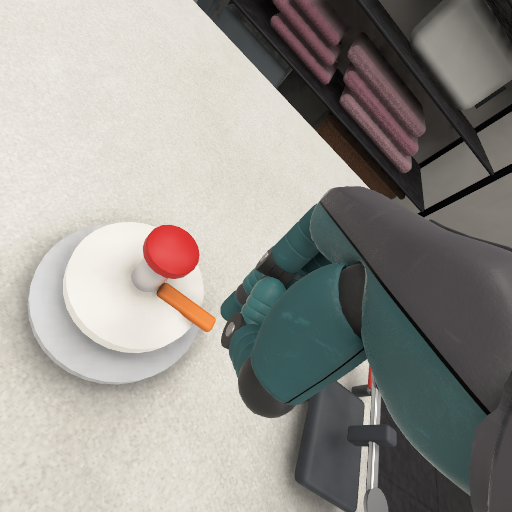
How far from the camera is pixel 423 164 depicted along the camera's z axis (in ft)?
7.42

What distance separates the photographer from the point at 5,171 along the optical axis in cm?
30.0

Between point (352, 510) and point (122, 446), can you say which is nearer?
point (122, 446)

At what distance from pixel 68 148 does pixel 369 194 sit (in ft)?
1.20

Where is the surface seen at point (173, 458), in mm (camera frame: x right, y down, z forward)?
(-77, 188, 284)

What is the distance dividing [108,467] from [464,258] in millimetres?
306

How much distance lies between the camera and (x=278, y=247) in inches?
5.69

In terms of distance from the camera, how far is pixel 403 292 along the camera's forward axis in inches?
2.54

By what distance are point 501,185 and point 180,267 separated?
2843 millimetres

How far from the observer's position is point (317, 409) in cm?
37.2

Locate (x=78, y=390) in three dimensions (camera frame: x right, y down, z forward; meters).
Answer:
(-0.152, 0.115, 0.262)

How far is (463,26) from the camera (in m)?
1.42

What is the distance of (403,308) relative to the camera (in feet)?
0.20

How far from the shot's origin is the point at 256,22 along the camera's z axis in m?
1.50

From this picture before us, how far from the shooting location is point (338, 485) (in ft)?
1.12

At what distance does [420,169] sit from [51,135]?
8.525 ft

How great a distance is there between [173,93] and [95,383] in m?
0.45

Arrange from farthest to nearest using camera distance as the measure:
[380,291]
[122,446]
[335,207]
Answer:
[122,446], [335,207], [380,291]

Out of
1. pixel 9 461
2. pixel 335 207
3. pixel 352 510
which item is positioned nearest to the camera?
pixel 335 207

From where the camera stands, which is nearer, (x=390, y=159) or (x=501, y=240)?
(x=390, y=159)

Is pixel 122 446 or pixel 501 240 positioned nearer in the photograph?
pixel 122 446

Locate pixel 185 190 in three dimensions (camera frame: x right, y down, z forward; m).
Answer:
(-0.100, -0.093, 0.434)

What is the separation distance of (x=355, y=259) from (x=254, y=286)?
6.3 cm
